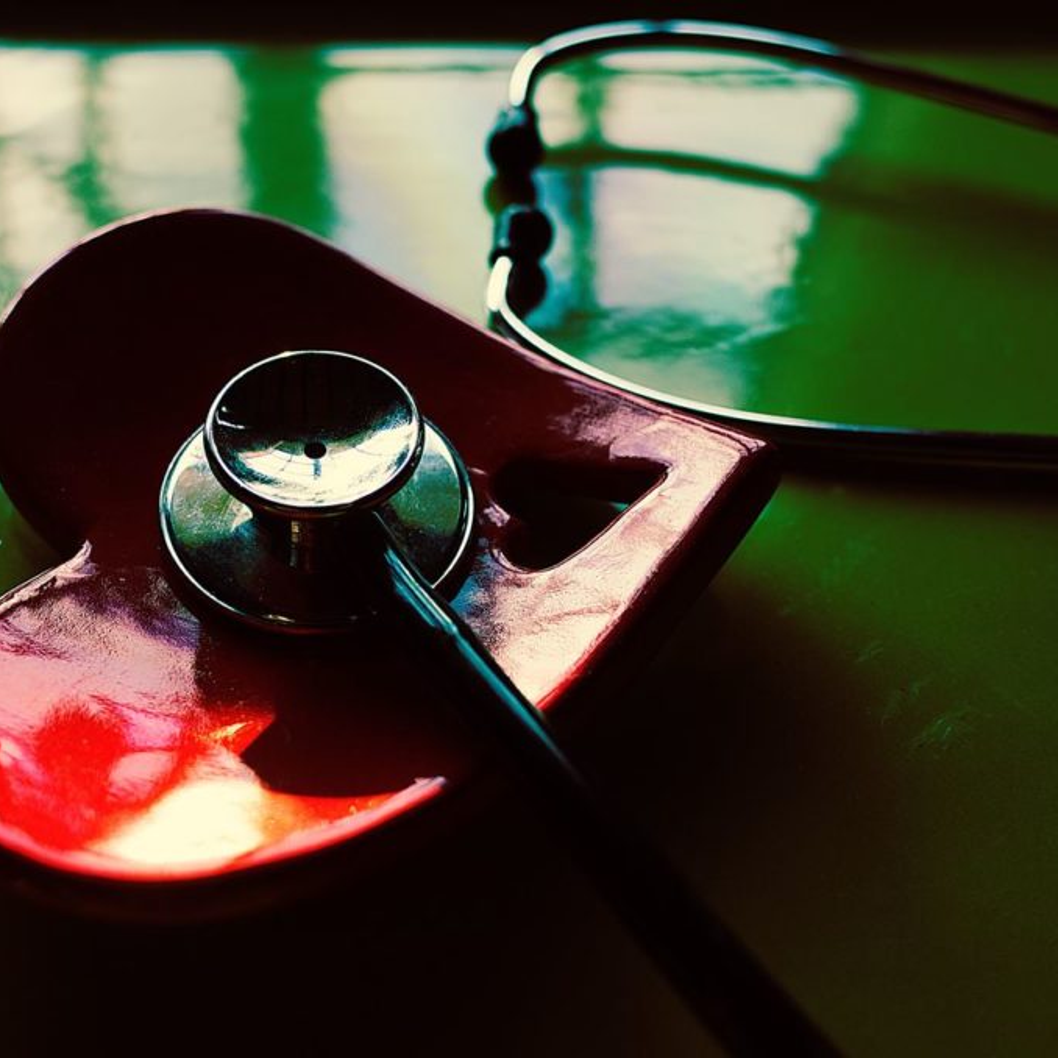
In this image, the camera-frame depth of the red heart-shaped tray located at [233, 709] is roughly eleven inches.
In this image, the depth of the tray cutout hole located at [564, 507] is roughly twelve inches.
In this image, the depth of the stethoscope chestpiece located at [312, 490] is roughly eleven inches.
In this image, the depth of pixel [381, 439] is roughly eleven inches.
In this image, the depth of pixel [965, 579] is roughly thirteen inches.
